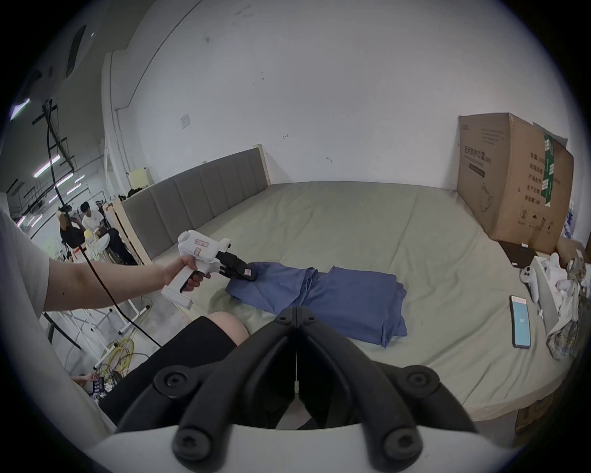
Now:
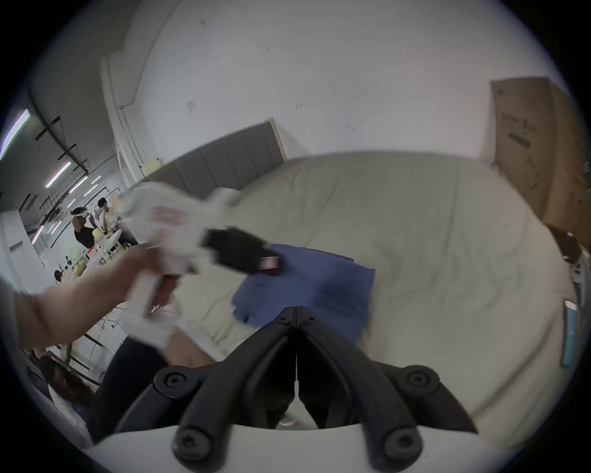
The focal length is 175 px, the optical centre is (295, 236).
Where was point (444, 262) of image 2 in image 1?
[388, 269]
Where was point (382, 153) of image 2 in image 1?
[354, 184]
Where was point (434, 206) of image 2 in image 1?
[388, 229]
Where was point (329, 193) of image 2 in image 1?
[306, 218]
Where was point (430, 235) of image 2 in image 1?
[380, 250]
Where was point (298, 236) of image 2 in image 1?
[281, 250]
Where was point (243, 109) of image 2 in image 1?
[235, 133]
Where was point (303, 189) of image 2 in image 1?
[285, 214]
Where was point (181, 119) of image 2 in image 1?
[174, 133]
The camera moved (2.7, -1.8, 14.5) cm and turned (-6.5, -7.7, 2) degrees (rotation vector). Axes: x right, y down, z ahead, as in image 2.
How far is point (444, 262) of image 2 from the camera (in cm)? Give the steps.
Same point in image 1: (388, 269)
Lens distortion: too large to triangulate
Estimated depth ≈ 25.4 cm
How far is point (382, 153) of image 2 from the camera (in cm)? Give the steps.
Same point in image 1: (354, 184)
Lens distortion: too large to triangulate
Estimated depth ≈ 84.9 cm
